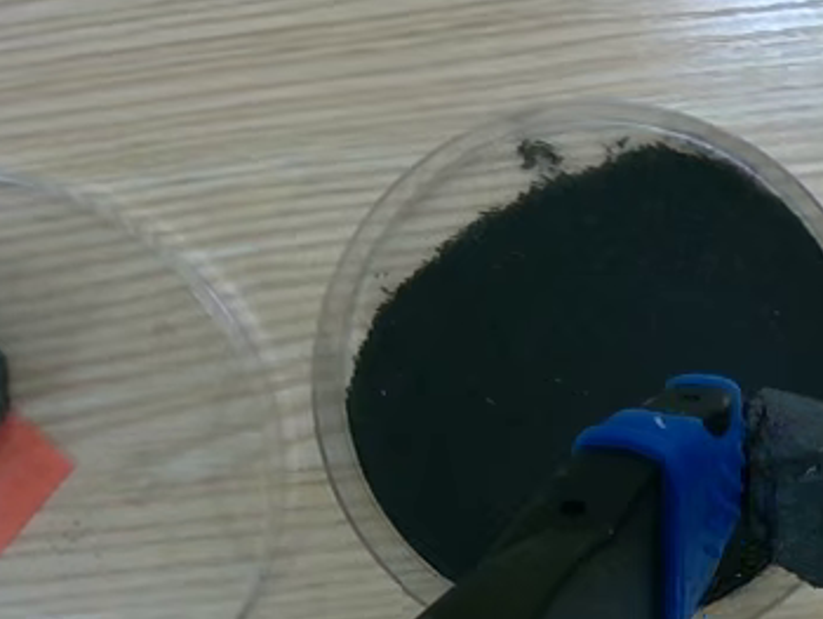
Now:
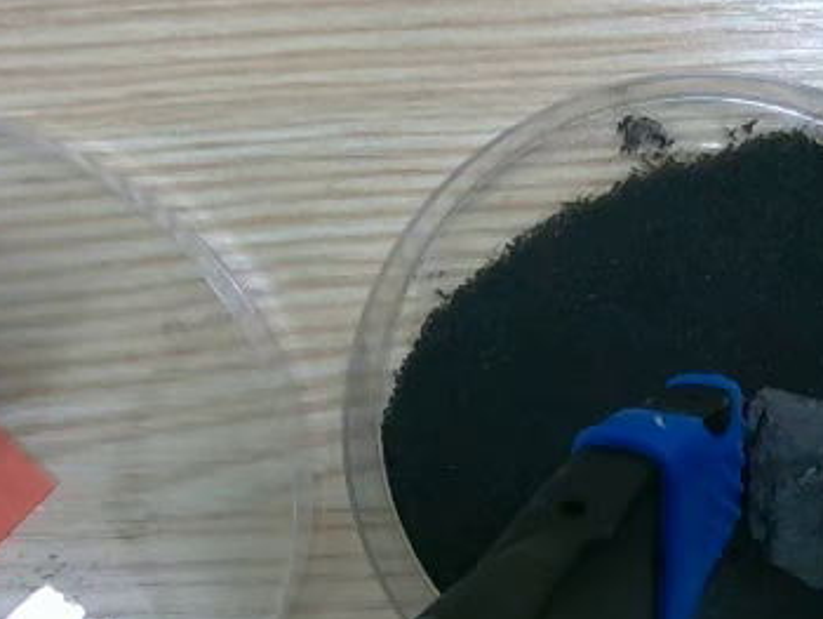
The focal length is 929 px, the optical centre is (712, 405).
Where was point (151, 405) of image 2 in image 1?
[149, 393]
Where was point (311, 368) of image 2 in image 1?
[277, 353]
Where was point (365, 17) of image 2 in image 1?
[301, 72]
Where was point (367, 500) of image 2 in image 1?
[335, 458]
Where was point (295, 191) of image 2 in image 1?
[254, 213]
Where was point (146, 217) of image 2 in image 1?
[137, 242]
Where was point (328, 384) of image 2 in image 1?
[291, 366]
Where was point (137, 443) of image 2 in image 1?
[139, 425]
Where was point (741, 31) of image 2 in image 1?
[599, 60]
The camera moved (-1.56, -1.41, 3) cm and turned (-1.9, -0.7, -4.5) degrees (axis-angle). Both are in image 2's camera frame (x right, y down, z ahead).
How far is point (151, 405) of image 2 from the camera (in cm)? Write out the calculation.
Same point in image 1: (149, 393)
Lens distortion: small
Without the rotation = (149, 393) rotated by (1.9, 0.7, 4.5) degrees = (167, 319)
Shift in y = 319 - 405 = -86 px
Pixels from centre = 319 - 405 = -86 px
Depth = (focal length * move down - pixels from centre * move ahead) / shift = (929 * (-1.41) - (-86) * 3) / (-86) = (-1309.89 - (-258)) / (-86) = -1051.89 / (-86) = 12.2 cm
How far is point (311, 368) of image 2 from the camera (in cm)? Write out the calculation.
Same point in image 1: (277, 353)
Lens distortion: small
Without the rotation = (277, 353) rotated by (1.9, 0.7, 4.5) degrees = (296, 289)
Shift in y = 289 - 368 = -79 px
Pixels from centre = 289 - 405 = -116 px
Depth = (focal length * move down - pixels from centre * move ahead) / shift = (929 * (-1.41) - (-116) * 3) / (-79) = (-1309.89 - (-348)) / (-79) = -961.89 / (-79) = 12.2 cm
